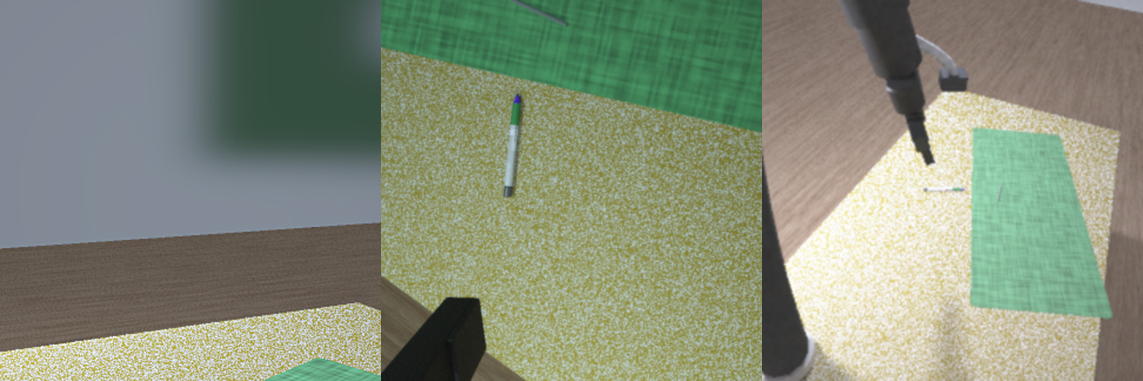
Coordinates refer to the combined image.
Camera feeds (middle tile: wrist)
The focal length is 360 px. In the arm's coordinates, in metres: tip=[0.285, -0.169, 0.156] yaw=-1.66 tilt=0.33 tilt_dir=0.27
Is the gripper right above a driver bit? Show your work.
Driver bit: at (540, 13)
Spot straight below the gripper: (665, 221)
Error right in the image ≈ -0.124 m
Error up in the image ≈ 0.201 m
Image right, in the arm's axes = (cos(yaw), sin(yaw)) = (cos(-1.66), sin(-1.66)) = (-0.089, -0.996)
Image up, in the arm's axes = (-sin(yaw), cos(yaw)) = (0.996, -0.089)
Move = error right × image right + error up × image up = -0.124 × (-0.089, -0.996) + 0.201 × (0.996, -0.089) = (0.211, 0.106) m
New position = tip + move = (0.285, -0.169) + (0.211, 0.106) = (0.496, -0.063) m
Length of the move = √(0.211² + 0.106²) = 0.236 m
Lined up (within 0.02 m)? 0.236 ≥ 0.02, so no
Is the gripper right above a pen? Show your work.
Pen: at (512, 148)
Spot straight below the gripper: (665, 221)
Error right in the image ≈ -0.150 m
Error up in the image ≈ 0.069 m
Image right, in the arm's axes = (cos(yaw), sin(yaw)) = (cos(-1.66), sin(-1.66)) = (-0.089, -0.996)
Image up, in the arm's axes = (-sin(yaw), cos(yaw)) = (0.996, -0.089)
Move = error right × image right + error up × image up = -0.150 × (-0.089, -0.996) + 0.069 × (0.996, -0.089) = (0.082, 0.143) m
New position = tip + move = (0.285, -0.169) + (0.082, 0.143) = (0.367, -0.026) m
Length of the move = √(0.082² + 0.143²) = 0.165 m
Lined up (within 0.02 m)? 0.165 ≥ 0.02, so no
